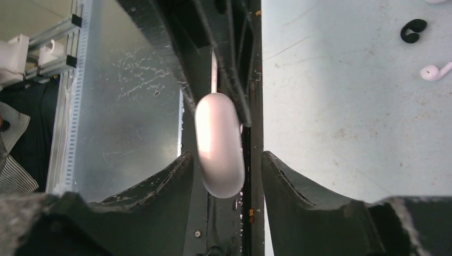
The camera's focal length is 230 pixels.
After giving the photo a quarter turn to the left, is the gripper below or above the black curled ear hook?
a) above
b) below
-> b)
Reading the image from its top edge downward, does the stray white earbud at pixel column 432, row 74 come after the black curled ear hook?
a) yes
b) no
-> a)
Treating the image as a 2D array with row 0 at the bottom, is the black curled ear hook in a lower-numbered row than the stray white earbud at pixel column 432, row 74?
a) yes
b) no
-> b)
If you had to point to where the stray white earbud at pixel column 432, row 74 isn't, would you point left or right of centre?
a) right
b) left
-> b)
